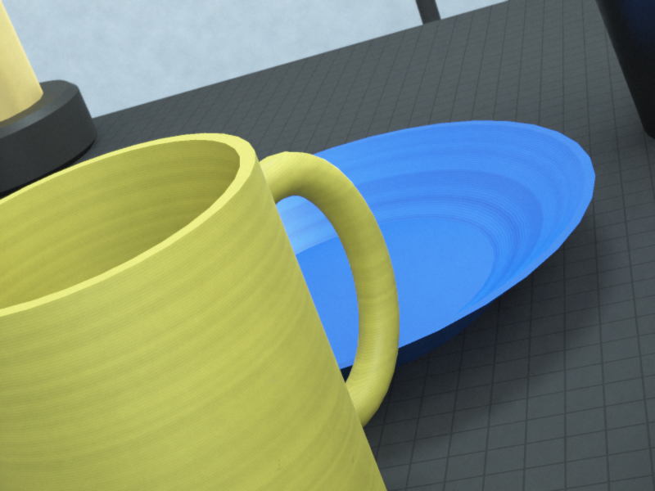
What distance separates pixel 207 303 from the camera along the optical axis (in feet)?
0.671

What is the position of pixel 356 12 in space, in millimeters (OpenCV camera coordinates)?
(88, -708, 3640)

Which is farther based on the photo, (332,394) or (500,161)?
(500,161)

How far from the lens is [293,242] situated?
0.434 m

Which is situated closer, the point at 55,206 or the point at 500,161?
the point at 55,206

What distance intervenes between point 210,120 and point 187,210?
1.254 ft

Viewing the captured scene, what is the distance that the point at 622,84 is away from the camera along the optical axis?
1.583 ft

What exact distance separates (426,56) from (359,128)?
0.085 m

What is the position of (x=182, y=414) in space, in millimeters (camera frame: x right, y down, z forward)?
(-25, 29, 206)

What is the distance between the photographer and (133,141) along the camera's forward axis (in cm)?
64.9

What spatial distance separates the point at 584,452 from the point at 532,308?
74mm

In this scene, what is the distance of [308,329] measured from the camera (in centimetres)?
22.8

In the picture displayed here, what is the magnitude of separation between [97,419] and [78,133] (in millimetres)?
466

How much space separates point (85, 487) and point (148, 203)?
7.4 centimetres

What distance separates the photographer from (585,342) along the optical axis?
1.059ft

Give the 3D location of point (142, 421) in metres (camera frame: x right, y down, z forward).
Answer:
(-0.031, 0.030, 0.204)

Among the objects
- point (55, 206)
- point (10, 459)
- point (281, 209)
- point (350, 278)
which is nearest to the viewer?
point (10, 459)

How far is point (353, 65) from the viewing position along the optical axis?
638 mm

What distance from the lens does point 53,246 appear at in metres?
0.261

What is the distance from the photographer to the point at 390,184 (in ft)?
1.435

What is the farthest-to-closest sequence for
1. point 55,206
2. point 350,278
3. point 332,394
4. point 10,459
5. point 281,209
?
1. point 281,209
2. point 350,278
3. point 55,206
4. point 332,394
5. point 10,459

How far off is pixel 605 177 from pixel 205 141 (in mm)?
205
